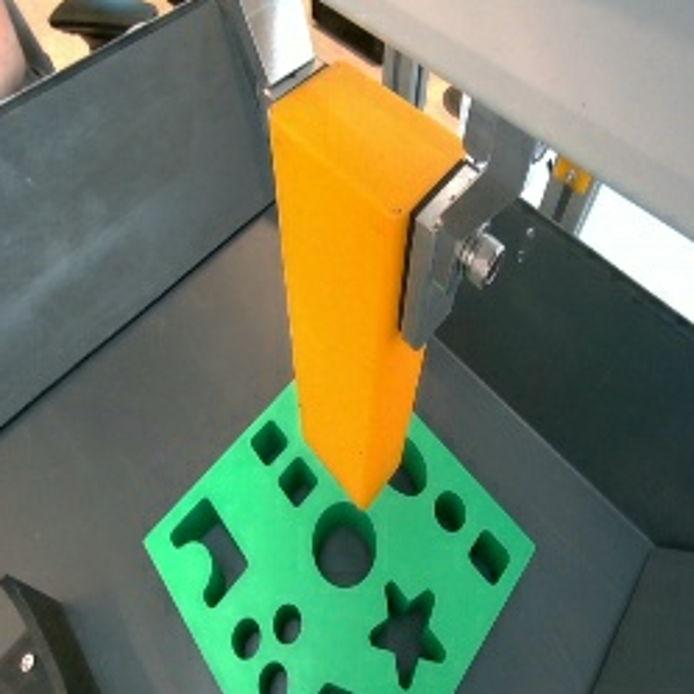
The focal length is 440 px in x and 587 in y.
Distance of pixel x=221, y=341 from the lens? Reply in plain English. I'd estimate 498mm.
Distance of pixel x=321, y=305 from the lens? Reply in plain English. I'd estimate 150mm.
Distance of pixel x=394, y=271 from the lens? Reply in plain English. I'd estimate 117mm.
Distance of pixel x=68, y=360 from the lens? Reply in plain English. I'd estimate 475mm.
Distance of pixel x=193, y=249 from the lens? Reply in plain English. I'd estimate 544mm.
